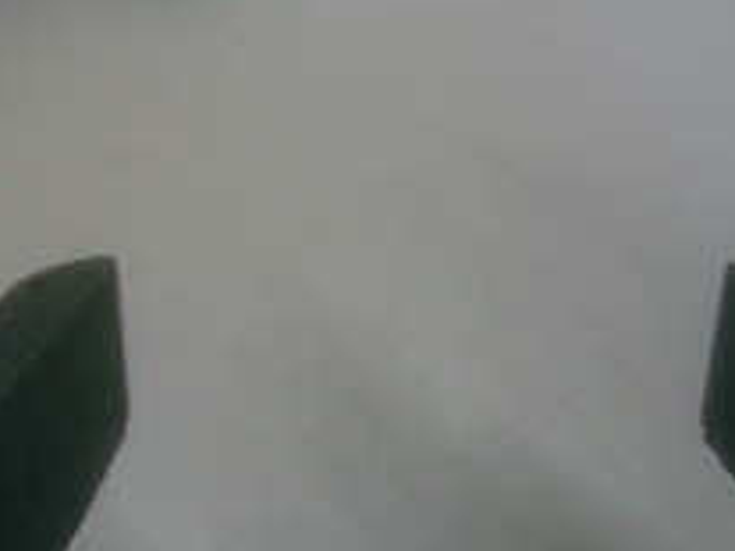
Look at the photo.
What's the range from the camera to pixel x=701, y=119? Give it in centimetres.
approx. 20.7 centimetres
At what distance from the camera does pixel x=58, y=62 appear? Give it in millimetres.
approx. 251 millimetres
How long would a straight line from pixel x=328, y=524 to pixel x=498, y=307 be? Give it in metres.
approx. 0.063 metres
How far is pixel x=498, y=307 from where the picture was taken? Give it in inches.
approx. 7.2 inches
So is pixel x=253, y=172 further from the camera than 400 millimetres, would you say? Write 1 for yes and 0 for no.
0
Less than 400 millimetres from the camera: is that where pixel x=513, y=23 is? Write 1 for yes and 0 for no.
1
